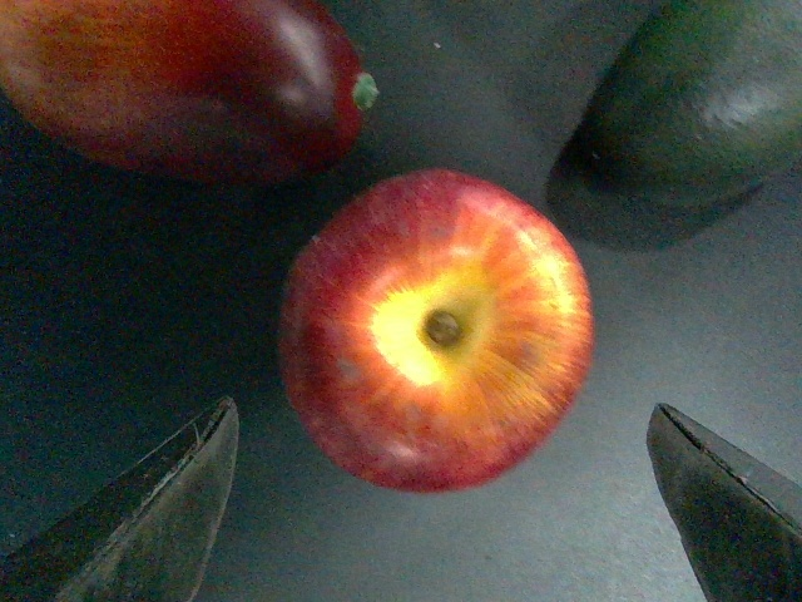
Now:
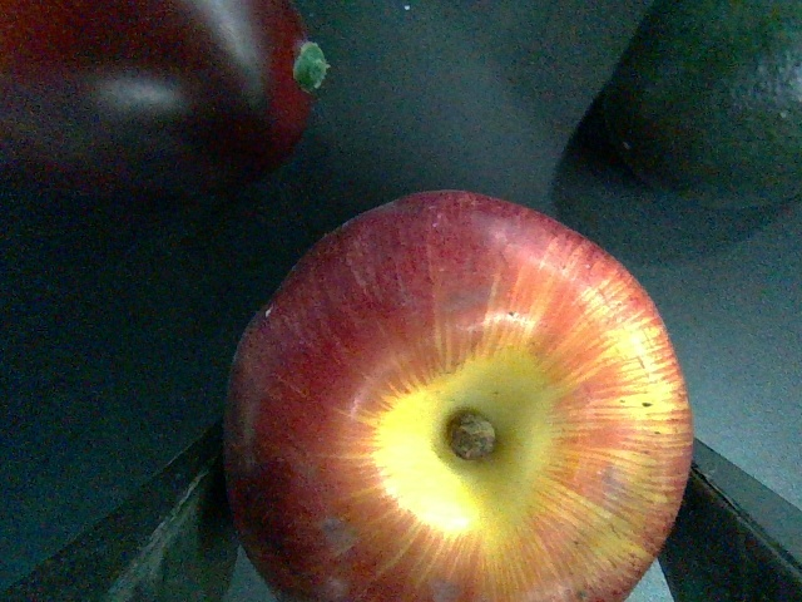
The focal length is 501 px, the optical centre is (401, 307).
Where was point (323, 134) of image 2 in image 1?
[369, 141]
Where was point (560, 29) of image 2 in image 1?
[557, 64]
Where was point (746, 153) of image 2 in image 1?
[675, 163]
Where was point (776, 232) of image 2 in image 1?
[723, 229]
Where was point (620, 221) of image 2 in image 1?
[598, 215]
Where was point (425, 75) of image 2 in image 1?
[449, 98]
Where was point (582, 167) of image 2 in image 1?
[569, 172]
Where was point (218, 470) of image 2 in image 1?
on the gripper
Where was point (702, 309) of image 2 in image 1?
[661, 287]
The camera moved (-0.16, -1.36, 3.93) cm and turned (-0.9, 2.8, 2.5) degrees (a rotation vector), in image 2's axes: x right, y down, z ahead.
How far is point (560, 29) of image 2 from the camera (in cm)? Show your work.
In image 1: (557, 64)
Lens distortion: small
With the camera's turn undone = (557, 64) rotated by (0.9, -2.8, -2.5) degrees = (521, 52)
Shift in x = 521 - 560 = -39 px
Pixels from centre = 521 - 401 = 120 px
Depth = (focal length * move right - pixels from centre * move ahead) / shift = (501 * (-0.16) - 120 * 3.93) / (-39) = (-80.16 - 471.6) / (-39) = -551.76 / (-39) = 14.1 cm
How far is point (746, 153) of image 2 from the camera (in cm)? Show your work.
In image 1: (675, 163)
Lens distortion: small
With the camera's turn undone = (675, 163) rotated by (0.9, -2.8, -2.5) degrees = (639, 147)
Shift in x = 639 - 746 = -107 px
Pixels from centre = 639 - 401 = 238 px
Depth = (focal length * move right - pixels from centre * move ahead) / shift = (501 * (-0.16) - 238 * 3.93) / (-107) = (-80.16 - 935.34) / (-107) = -1015.5 / (-107) = 9.5 cm
